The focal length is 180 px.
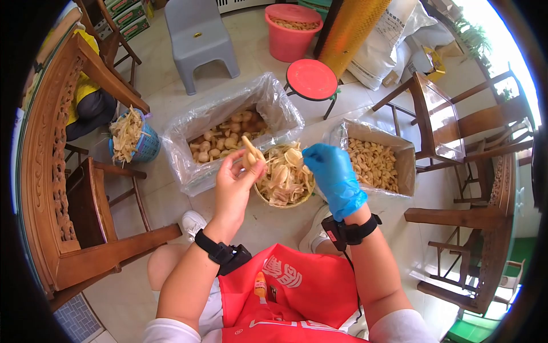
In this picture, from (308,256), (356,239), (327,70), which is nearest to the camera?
(356,239)

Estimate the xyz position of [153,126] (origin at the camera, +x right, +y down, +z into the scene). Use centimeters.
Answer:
(-70.6, -24.6, 78.0)

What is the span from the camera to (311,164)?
318 millimetres

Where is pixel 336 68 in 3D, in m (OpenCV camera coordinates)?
(0.297, -0.516, 0.742)

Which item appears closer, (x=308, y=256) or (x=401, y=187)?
(x=308, y=256)

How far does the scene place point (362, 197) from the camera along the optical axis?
253 millimetres

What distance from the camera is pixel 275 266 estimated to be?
0.488 metres

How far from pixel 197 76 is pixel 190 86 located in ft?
0.562

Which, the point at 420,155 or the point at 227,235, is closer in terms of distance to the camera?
the point at 227,235

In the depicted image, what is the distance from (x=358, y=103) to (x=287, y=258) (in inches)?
36.19

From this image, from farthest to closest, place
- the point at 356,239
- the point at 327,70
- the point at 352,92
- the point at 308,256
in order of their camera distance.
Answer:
the point at 352,92 > the point at 327,70 > the point at 308,256 > the point at 356,239

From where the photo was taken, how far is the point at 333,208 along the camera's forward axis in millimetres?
266

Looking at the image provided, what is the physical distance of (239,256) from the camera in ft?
0.923

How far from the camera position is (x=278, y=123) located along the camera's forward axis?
59.9 cm

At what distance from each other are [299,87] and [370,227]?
0.590 meters

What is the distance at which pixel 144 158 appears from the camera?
2.132ft

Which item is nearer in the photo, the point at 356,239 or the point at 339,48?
the point at 356,239

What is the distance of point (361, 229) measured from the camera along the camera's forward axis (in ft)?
0.791

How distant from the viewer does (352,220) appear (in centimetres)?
24.9

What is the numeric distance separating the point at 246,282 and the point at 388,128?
3.372 ft

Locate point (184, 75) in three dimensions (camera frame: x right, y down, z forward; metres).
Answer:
(-0.447, -0.449, 0.655)

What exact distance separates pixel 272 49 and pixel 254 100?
0.456m

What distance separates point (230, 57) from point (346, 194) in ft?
2.693
